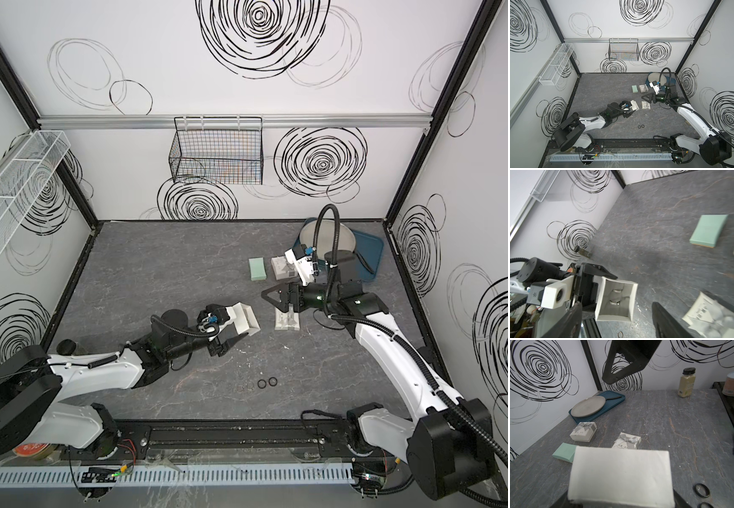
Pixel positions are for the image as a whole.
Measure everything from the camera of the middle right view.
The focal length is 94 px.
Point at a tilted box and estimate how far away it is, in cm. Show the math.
Location: (632, 301)
Edge pixels: (597, 298), (634, 303)
Apparent size = sqrt((634 - 597)^2 + (303 - 298)^2) = 37 px
Real size ≈ 7.4 cm
Distance from the camera = focal length * real size / apparent size = 94 * 7.4 / 37 = 18.8 cm
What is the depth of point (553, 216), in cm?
61.0
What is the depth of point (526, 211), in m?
0.516
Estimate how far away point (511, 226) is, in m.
0.513
